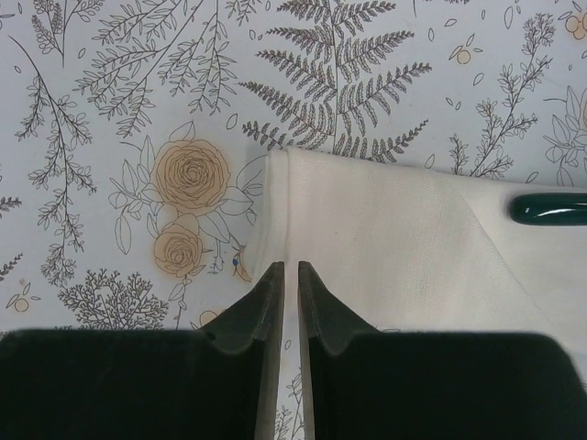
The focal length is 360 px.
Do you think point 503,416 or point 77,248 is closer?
point 503,416

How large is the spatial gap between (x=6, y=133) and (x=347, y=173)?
17.7cm

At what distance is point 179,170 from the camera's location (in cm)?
19.1

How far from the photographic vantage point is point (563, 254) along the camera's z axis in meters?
0.19

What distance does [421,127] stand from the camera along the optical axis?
0.19m

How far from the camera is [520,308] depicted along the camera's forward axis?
0.18m

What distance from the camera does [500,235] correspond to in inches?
7.25

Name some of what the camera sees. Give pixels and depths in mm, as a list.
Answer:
- napkin [385,248]: 180 mm

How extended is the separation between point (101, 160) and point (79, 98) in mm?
34

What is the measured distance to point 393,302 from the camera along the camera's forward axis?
0.603 feet

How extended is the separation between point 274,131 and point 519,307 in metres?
0.16

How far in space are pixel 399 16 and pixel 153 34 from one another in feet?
0.42

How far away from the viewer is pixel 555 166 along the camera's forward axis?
0.655ft

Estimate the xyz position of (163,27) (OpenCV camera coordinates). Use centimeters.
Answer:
(-6.7, -10.2, 18.5)

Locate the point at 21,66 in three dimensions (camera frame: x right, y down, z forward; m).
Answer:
(-0.140, -0.081, 0.183)

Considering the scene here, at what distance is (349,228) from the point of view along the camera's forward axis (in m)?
0.18

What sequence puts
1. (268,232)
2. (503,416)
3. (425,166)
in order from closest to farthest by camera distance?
(503,416)
(268,232)
(425,166)

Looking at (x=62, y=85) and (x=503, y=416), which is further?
(x=62, y=85)
